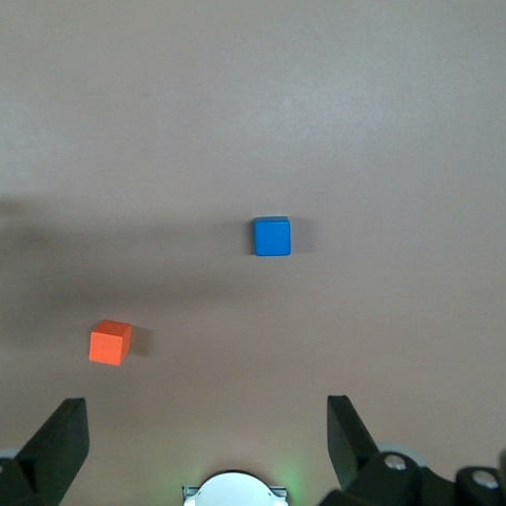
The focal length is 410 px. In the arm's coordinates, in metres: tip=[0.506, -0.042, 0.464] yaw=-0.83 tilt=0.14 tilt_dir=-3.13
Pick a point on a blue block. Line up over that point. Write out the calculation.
Blue block: at (272, 229)
Where the gripper would land: (252, 226)
Gap right in the picture ≈ 0.028 m
Gap up in the picture ≈ 0.003 m
Picture right, in the arm's axes = (cos(yaw), sin(yaw)) = (cos(-0.83), sin(-0.83)) = (0.675, -0.738)
Picture up, in the arm's axes = (-sin(yaw), cos(yaw)) = (0.738, 0.675)
Move = gap right × picture right + gap up × picture up = 0.028 × (0.675, -0.738) + 0.003 × (0.738, 0.675) = (0.021, -0.019) m
Goal = tip + move = (0.506, -0.042) + (0.021, -0.019) = (0.527, -0.061) m
Length of the move = √(0.021² + (-0.019)²) = 0.028 m
Already lined up (within 0.02 m)? 0.028 ≥ 0.02, so no
